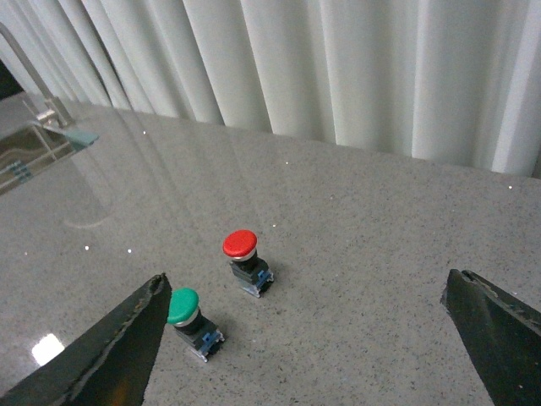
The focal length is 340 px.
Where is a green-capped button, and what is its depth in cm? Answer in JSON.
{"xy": [183, 304], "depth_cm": 31.3}
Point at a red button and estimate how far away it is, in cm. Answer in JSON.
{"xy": [241, 241], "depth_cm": 35.4}
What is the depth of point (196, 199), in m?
0.575
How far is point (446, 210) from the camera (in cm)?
43.2
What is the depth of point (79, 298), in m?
0.459
